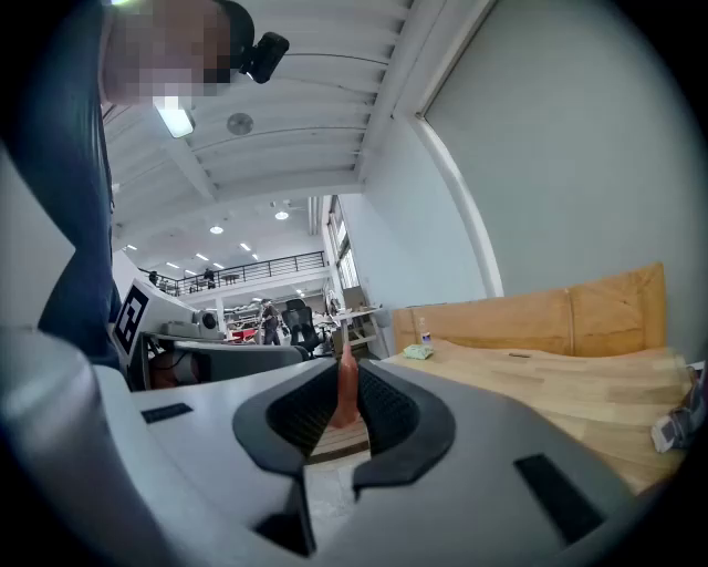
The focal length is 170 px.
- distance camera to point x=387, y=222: 6.2 feet
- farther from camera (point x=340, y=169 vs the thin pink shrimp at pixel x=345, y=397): Point x=340, y=169
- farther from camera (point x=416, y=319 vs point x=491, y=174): Point x=416, y=319
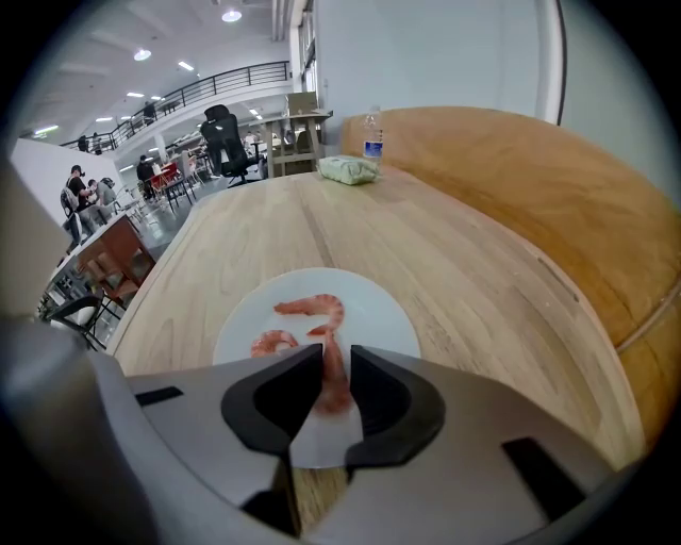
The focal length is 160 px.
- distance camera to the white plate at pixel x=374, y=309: 0.5 feet
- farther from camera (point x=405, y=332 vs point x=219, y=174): Point x=219, y=174
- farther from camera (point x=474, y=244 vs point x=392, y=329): Point x=474, y=244
